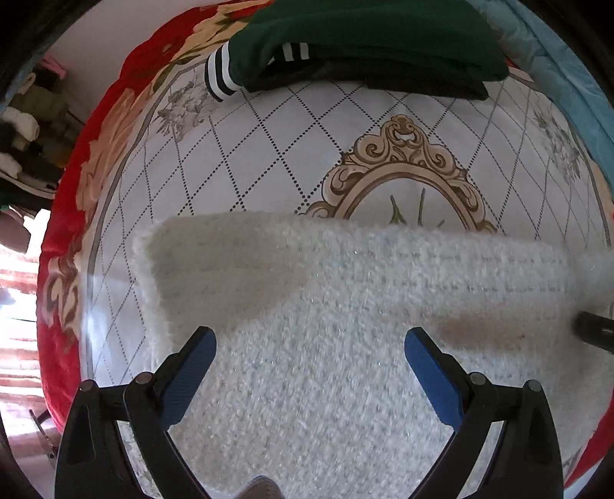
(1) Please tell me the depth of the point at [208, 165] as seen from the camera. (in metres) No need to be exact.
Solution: The distance between the lens and the point at [208, 165] is 0.26 m.
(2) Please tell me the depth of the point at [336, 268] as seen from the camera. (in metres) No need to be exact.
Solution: The distance between the lens and the point at [336, 268] is 0.20 m.
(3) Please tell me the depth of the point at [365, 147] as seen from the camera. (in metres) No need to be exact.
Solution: The distance between the lens and the point at [365, 147] is 0.24 m.
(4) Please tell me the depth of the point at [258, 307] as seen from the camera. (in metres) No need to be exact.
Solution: The distance between the lens and the point at [258, 307] is 0.20 m.
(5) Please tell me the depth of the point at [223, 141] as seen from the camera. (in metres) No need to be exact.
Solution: The distance between the lens and the point at [223, 141] is 0.27 m.
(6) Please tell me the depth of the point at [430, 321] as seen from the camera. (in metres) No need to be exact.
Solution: The distance between the lens and the point at [430, 321] is 0.17 m.
